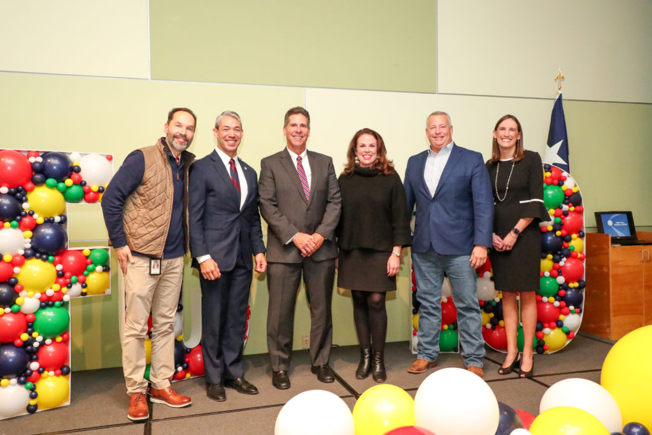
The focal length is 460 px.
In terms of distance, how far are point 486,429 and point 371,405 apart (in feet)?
1.44

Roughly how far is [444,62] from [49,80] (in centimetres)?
337

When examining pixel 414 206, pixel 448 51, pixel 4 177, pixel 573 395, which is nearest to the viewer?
pixel 573 395

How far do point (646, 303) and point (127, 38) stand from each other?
16.5 feet

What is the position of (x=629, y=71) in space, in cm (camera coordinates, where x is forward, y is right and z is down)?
(482, 321, -155)

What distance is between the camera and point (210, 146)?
3811mm

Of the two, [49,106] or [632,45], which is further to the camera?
[632,45]

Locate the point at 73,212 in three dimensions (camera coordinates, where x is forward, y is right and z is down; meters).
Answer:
(3.49, -1.93, -0.04)

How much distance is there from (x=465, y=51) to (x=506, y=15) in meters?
0.60

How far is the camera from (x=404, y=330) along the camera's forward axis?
4.24m

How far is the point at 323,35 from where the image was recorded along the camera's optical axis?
13.3 feet

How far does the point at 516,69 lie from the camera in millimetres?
4520

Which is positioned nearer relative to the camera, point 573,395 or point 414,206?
point 573,395

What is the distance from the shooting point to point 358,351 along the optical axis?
3.90 meters

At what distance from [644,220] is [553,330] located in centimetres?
215

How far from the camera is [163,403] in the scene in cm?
276

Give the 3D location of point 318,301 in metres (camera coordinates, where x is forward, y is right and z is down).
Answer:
(3.10, -0.05, 0.57)

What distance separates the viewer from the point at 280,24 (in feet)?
12.9

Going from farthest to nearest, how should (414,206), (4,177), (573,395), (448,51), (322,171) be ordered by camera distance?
(448,51), (414,206), (322,171), (4,177), (573,395)

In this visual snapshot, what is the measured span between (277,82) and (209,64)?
1.91 feet

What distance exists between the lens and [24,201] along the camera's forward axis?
8.54 feet

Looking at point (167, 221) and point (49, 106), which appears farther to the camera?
point (49, 106)

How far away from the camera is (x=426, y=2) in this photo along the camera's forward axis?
426cm
